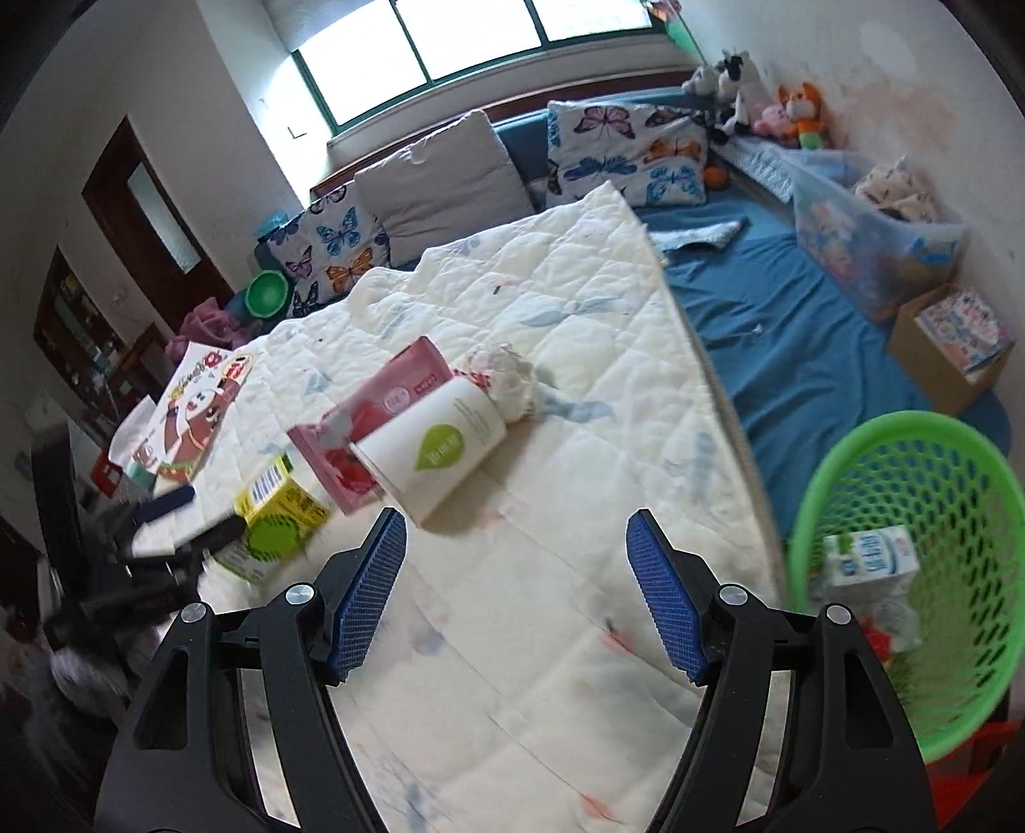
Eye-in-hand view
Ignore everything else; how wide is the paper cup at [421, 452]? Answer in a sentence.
The paper cup at [421, 452] is roughly 5.3cm across.
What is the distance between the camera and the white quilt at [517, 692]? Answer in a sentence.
The white quilt at [517, 692] is at a depth of 16.6cm.
